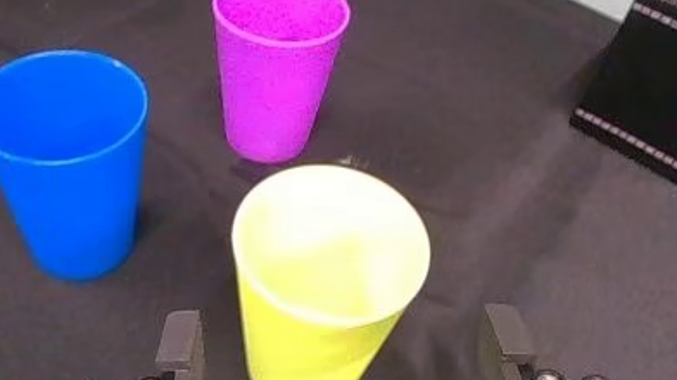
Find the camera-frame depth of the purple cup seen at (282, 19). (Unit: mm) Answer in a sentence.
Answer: In camera coordinates, the purple cup seen at (282, 19) has a depth of 354 mm.
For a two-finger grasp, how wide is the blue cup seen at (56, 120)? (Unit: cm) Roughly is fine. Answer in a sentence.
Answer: Width-wise, the blue cup seen at (56, 120) comes in at 6 cm.
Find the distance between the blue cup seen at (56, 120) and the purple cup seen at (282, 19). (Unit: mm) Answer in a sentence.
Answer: The vector from the blue cup seen at (56, 120) to the purple cup seen at (282, 19) has a length of 128 mm.
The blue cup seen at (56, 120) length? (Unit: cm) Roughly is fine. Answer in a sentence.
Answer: The true length of the blue cup seen at (56, 120), not its pixel size, is 9 cm.
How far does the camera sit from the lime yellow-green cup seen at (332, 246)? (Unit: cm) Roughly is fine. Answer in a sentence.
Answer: From the viewpoint of this photo, the lime yellow-green cup seen at (332, 246) is 26 cm away.
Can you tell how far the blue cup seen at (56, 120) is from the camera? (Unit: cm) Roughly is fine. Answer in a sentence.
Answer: The depth of the blue cup seen at (56, 120) is 29 cm.
